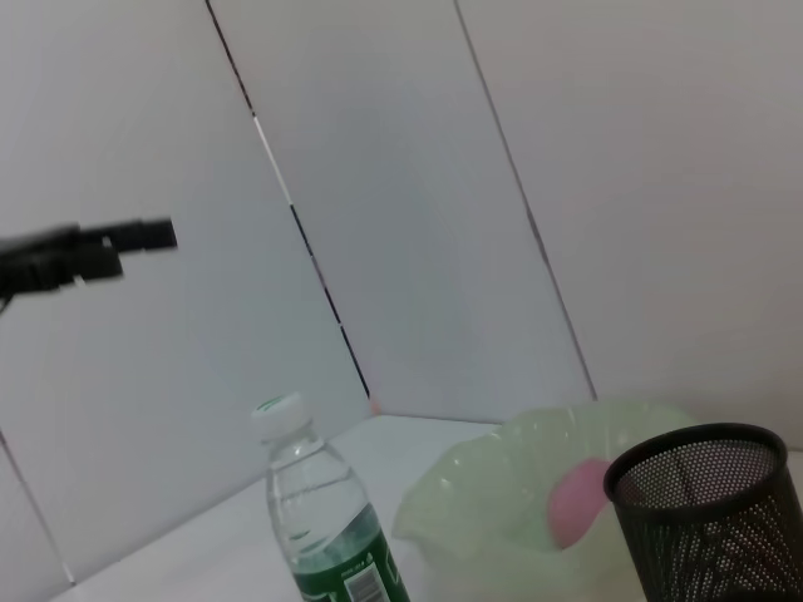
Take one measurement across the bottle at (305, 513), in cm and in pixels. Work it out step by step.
True span ≈ 5.8 cm
Edge pixels: (273, 527), (365, 490)
Apparent span = √((365 - 273)² + (527 - 490)²) = 99 px
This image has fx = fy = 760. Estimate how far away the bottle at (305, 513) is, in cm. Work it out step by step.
Depth = focal length · true span / apparent span = 760 · 5.8 / 99 = 44.5 cm
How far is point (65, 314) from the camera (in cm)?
81.9
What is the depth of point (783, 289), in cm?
49.3
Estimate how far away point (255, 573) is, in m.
0.666
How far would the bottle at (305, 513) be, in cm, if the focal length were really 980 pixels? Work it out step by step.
Depth = focal length · true span / apparent span = 980 · 5.8 / 99 = 57.4 cm
